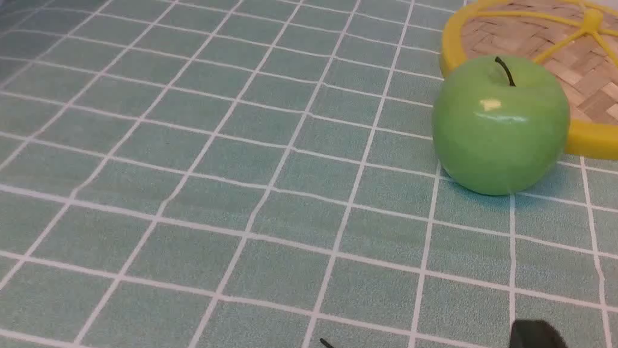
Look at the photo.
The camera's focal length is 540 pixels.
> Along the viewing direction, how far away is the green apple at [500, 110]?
29.4 cm
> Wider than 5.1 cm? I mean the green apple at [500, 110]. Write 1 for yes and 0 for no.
1
